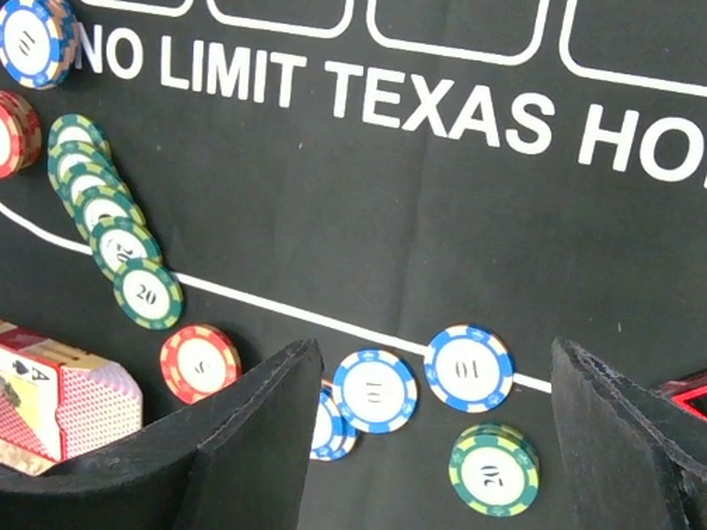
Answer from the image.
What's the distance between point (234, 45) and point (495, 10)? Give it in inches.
4.7 inches.

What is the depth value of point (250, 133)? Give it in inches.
11.3 inches.

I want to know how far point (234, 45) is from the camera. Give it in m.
0.280 meters.

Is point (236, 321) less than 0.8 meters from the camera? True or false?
True.

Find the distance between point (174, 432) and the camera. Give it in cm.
9.2 centimeters.

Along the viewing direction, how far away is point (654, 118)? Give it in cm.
20.7 centimeters.

